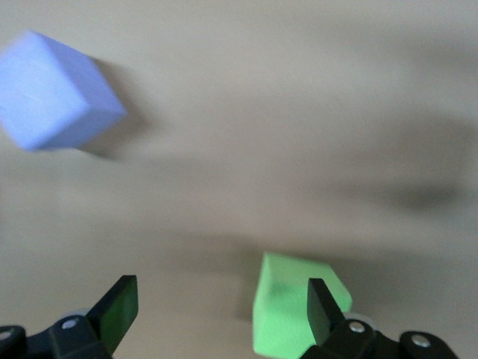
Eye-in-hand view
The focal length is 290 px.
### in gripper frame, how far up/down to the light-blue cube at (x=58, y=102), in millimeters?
up: 113 mm

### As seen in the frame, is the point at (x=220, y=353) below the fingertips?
yes

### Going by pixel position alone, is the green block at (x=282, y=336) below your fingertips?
yes

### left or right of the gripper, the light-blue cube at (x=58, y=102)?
left

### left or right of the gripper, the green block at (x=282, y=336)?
right

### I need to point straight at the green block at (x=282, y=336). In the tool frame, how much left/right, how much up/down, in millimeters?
right: 41 mm, down: 55 mm

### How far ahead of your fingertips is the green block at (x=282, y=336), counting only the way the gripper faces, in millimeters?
43 mm

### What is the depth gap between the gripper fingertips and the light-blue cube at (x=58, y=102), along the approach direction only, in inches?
1.5 in

